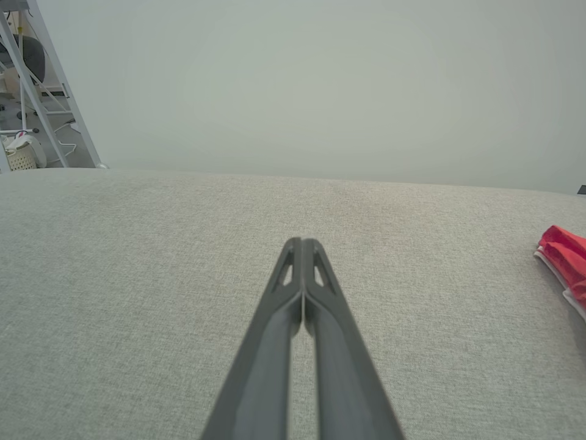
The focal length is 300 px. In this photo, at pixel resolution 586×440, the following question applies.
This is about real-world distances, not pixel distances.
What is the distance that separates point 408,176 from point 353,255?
351mm

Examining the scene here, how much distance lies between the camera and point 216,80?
528 millimetres

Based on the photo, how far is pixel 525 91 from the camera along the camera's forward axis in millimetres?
471

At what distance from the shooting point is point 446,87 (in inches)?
19.04

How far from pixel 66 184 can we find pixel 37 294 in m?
0.244

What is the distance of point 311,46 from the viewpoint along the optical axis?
47.8cm

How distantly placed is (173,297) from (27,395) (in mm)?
111

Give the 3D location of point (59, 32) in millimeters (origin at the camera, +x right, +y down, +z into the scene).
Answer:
(-425, -341, 523)

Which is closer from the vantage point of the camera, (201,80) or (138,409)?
(138,409)

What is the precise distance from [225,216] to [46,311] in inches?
7.27

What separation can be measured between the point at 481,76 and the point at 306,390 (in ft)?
1.720

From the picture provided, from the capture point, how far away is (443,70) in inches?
18.54

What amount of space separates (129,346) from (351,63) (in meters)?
0.486

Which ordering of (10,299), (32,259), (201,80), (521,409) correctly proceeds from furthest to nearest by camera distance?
1. (201,80)
2. (32,259)
3. (10,299)
4. (521,409)

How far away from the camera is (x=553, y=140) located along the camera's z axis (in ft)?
1.660

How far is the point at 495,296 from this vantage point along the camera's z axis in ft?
0.811

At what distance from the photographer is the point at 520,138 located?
0.512m

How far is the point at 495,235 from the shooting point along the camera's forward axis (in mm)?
313

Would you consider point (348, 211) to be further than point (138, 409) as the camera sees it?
Yes

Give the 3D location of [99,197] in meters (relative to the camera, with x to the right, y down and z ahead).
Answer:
(-0.262, -0.030, 0.402)

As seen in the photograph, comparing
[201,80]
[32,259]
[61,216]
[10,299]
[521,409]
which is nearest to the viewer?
[521,409]

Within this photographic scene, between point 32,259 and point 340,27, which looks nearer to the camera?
point 32,259

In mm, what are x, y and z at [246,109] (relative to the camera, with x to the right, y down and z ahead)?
(-85, -204, 549)
